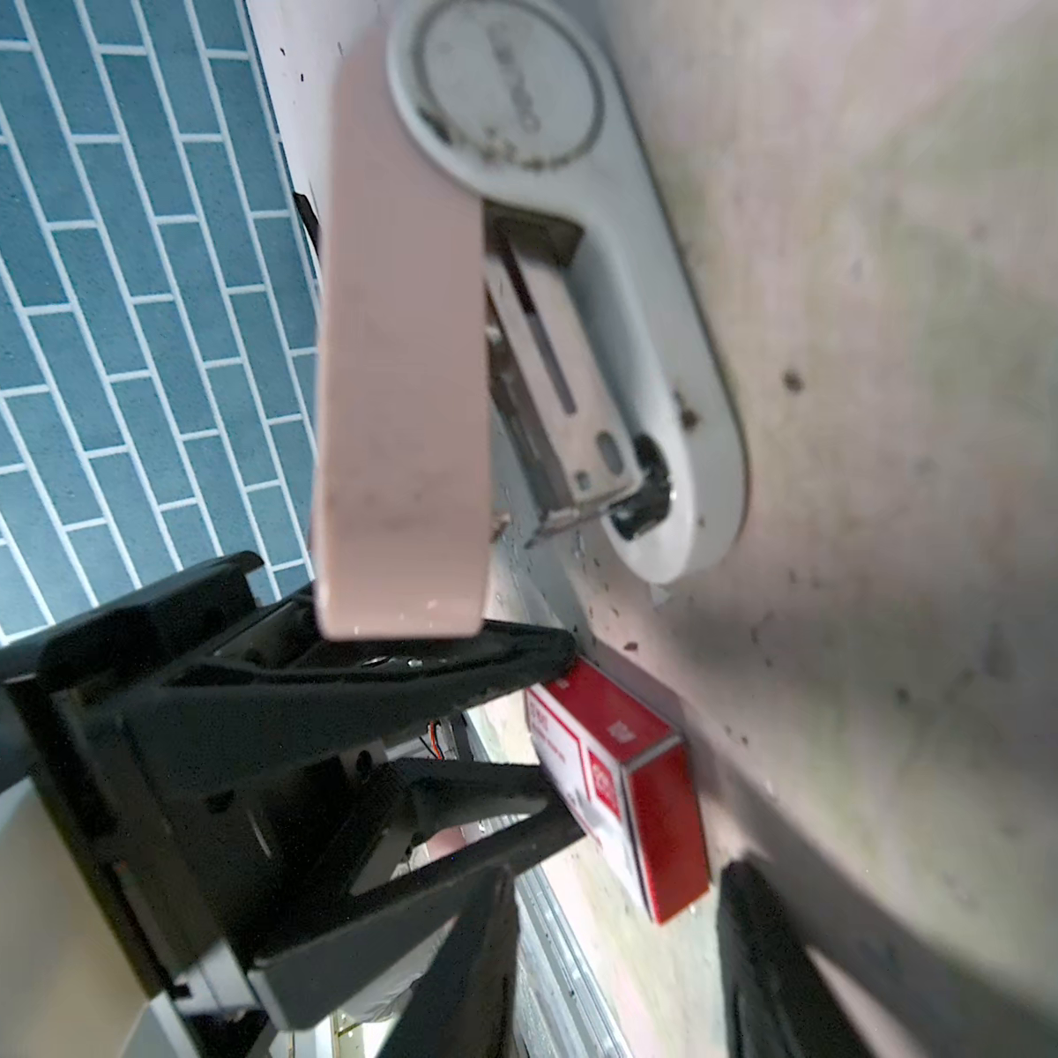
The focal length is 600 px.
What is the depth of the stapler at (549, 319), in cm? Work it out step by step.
Actual size ≈ 3.9 cm
Edge pixels: (324, 319), (700, 319)
Size in pixels = 700 - 324 = 376 px
Depth = focal length · actual size / size in pixels = 600 · 3.9 / 376 = 6.2 cm
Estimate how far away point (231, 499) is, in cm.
66.4
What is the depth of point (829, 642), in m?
0.06
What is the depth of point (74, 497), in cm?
60.0
